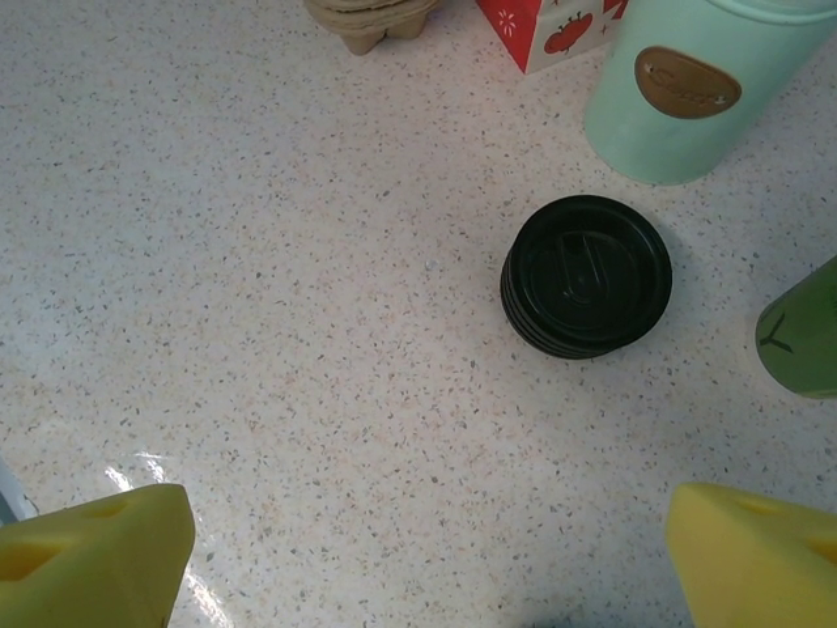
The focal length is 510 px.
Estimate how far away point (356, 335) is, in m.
0.33
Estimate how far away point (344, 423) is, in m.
0.32
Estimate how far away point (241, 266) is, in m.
0.35
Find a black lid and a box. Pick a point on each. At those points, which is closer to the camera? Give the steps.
Black lid: pixel (585, 284), depth ≈ 29.7 cm
Box: pixel (542, 32), depth ≈ 35.5 cm
Compare the depths: 29.7 < 35.5
Answer: black lid
